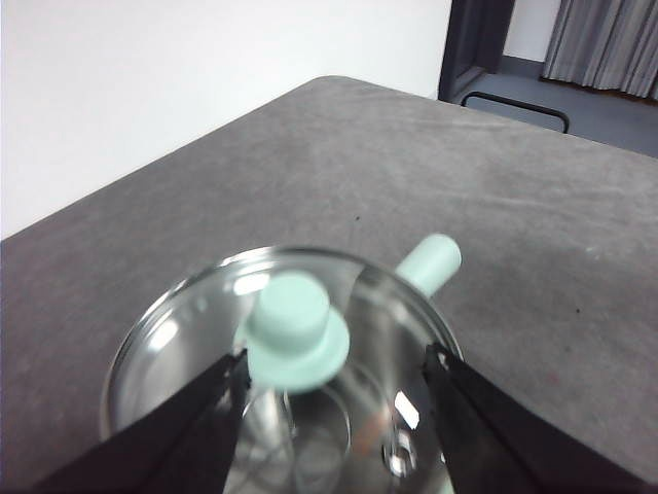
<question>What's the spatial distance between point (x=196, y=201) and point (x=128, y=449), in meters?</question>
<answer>around 0.503m</answer>
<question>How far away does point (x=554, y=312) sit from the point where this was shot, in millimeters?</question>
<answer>around 438mm</answer>
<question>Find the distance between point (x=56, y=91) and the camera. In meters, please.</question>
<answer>around 0.485m</answer>
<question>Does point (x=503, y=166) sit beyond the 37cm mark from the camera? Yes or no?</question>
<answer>yes</answer>
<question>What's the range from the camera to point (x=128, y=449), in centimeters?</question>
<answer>around 7.7cm</answer>
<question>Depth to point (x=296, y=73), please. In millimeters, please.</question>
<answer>around 811mm</answer>
